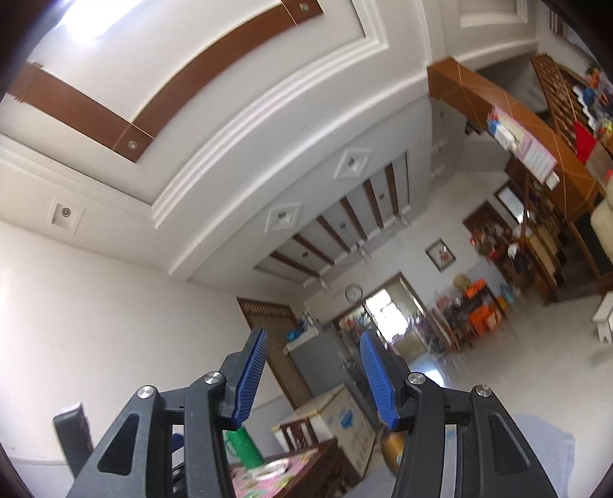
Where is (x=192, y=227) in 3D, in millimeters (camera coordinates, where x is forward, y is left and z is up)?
(1972, 1033, 214)

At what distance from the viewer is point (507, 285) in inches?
135.99

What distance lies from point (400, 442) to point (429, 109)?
10.065 feet

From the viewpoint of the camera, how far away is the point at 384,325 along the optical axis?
15.170ft

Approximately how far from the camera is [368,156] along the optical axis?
7.971 ft

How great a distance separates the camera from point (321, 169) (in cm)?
225.6

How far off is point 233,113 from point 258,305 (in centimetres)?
278.3

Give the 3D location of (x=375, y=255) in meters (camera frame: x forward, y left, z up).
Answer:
(4.935, -1.476, -0.132)

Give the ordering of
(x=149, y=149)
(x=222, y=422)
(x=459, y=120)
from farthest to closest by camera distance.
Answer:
(x=459, y=120)
(x=149, y=149)
(x=222, y=422)

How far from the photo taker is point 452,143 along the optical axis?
135.51 inches

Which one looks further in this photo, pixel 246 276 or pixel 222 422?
pixel 246 276

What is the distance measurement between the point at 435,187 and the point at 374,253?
6.788 feet

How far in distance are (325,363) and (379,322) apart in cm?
212.4

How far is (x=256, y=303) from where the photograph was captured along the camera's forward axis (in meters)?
3.499

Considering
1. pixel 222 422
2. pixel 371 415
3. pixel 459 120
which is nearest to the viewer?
pixel 222 422

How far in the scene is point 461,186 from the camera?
177.91 inches

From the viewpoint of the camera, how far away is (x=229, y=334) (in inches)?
97.11

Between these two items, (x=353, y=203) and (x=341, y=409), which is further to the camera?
(x=353, y=203)

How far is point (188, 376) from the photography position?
155.2 centimetres

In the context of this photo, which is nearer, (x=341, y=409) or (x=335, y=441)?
(x=335, y=441)

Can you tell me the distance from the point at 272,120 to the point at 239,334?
2.300m

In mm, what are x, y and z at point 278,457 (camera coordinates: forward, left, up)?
(997, 176, -1239)

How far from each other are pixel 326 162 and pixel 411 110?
1169 millimetres
